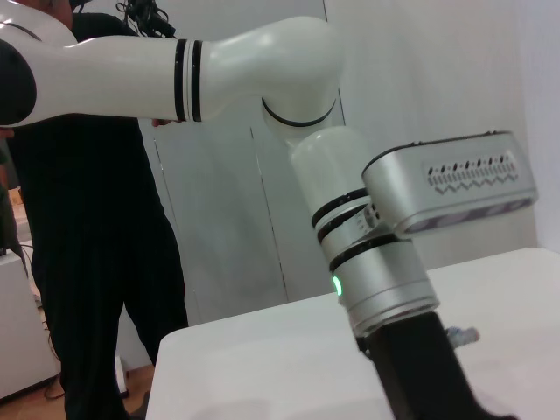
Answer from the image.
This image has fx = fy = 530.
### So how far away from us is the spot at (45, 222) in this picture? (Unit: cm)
approximately 121.6 centimeters

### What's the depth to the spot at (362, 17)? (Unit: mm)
approximately 1734 millimeters

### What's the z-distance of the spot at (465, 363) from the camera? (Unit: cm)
approximately 54.4 centimeters

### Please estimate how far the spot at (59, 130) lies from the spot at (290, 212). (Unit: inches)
approximately 44.1 inches

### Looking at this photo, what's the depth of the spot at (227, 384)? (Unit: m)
approximately 0.583 meters

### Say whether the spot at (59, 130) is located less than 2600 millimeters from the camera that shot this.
yes

